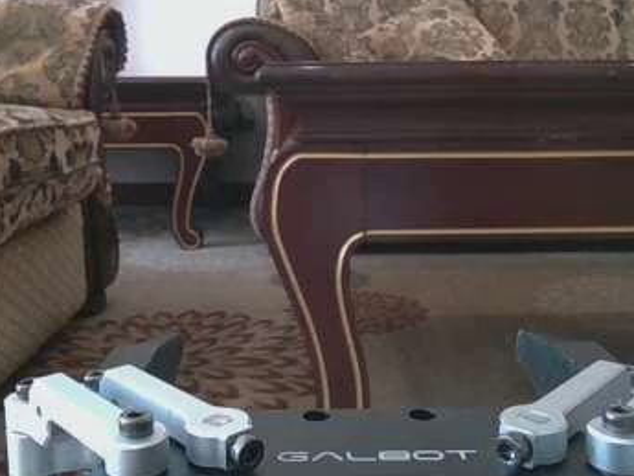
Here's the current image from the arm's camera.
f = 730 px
Compare the depth of the surface at (249, 50) and the surface at (144, 11); which is closer to the camera?
=> surface at (249, 50)
What's the distance to the surface at (559, 149) from the camera position? In metres, please.
=> 0.83
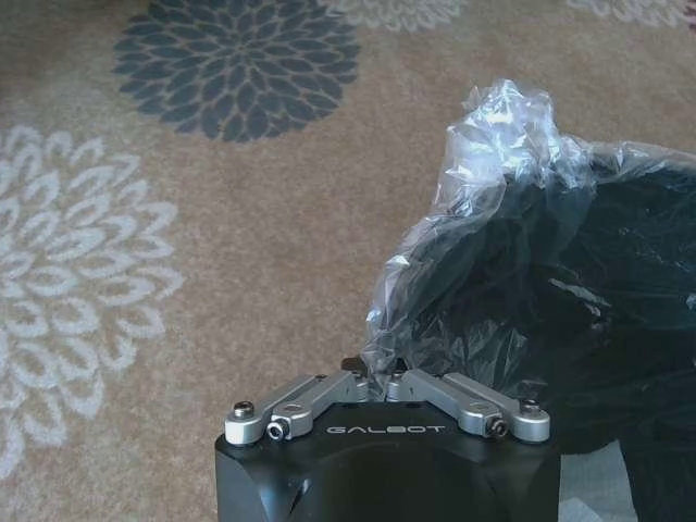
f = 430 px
Compare the depth of the surface at (397, 135) and the surface at (502, 17); which is closer to the camera?
=> surface at (397, 135)
What's the distance to the surface at (214, 319) from the camera position? In metres, please.
=> 0.48
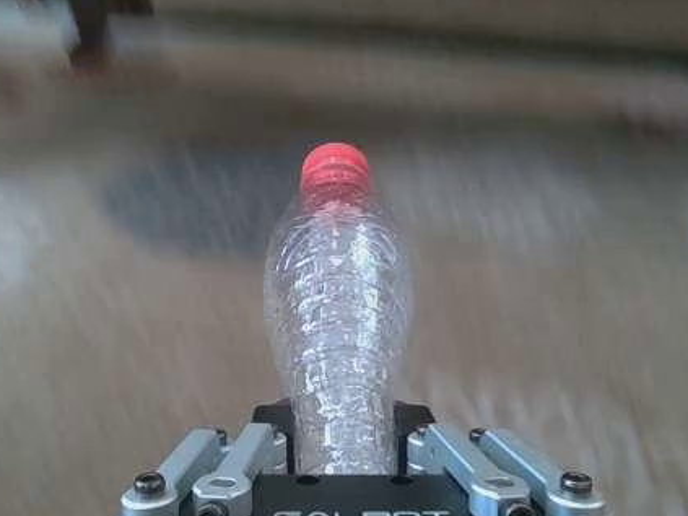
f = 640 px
Compare the depth of the surface at (36, 243) and the surface at (233, 411); which is closer to the camera?
=> surface at (233, 411)
What's the distance to the surface at (78, 425) from the camera position? In metres, please.
=> 0.45
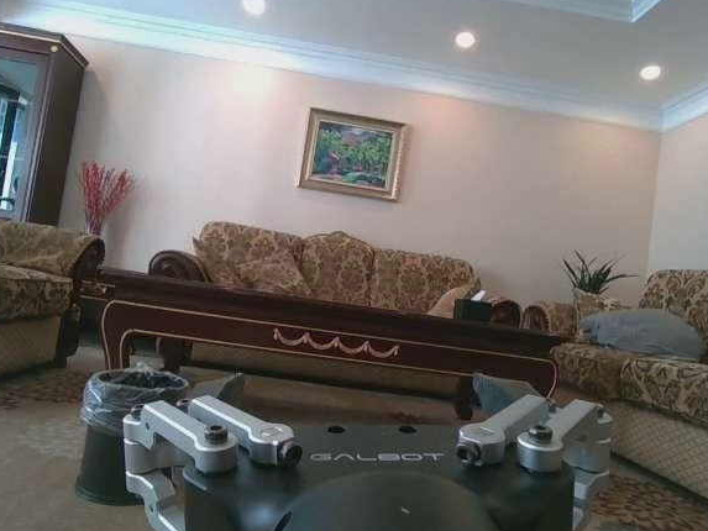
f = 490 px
Compare the depth of the surface at (446, 64) and the surface at (639, 403); which is closer to the camera?
=> surface at (639, 403)
What's the distance to the surface at (289, 96) from the camera position? In metres, please.
=> 3.87
